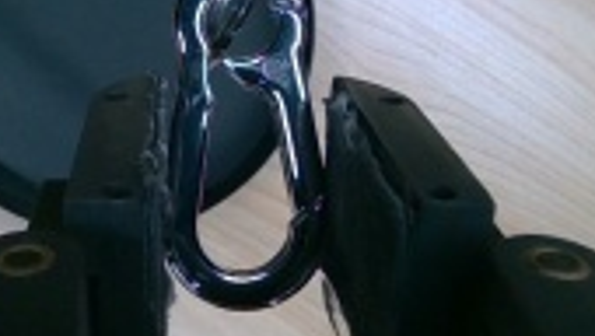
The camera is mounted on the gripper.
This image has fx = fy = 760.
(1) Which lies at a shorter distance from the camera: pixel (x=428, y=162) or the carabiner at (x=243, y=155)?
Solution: Pixel (x=428, y=162), I think.
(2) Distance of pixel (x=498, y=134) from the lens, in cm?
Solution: Its depth is about 34 centimetres.
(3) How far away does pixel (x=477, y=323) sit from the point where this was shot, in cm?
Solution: Its depth is about 8 centimetres.
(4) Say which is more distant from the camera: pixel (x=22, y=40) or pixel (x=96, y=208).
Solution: That would be pixel (x=22, y=40).
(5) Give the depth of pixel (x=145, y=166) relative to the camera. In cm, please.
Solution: I'd estimate 8 centimetres.
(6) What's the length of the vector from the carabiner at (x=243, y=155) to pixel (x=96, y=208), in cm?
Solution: Estimated: 24 centimetres.
